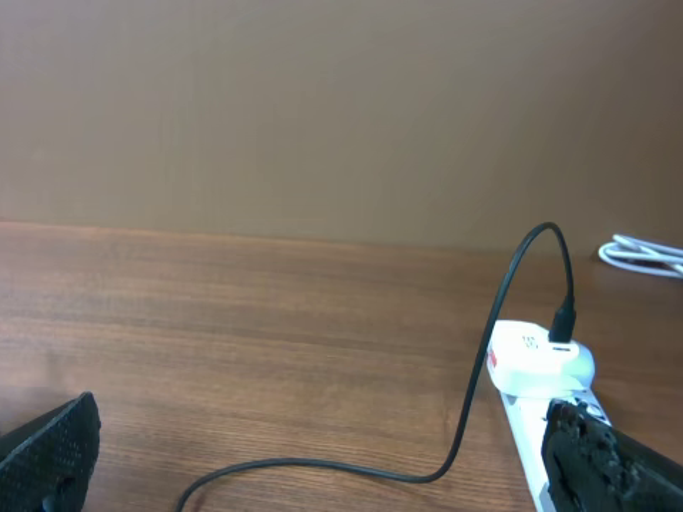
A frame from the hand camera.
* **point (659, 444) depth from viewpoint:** 34 cm
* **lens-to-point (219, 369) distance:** 39 cm
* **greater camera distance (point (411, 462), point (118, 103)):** point (118, 103)
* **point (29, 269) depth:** 53 cm
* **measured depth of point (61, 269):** 54 cm
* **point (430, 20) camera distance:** 53 cm
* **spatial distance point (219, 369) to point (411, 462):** 18 cm
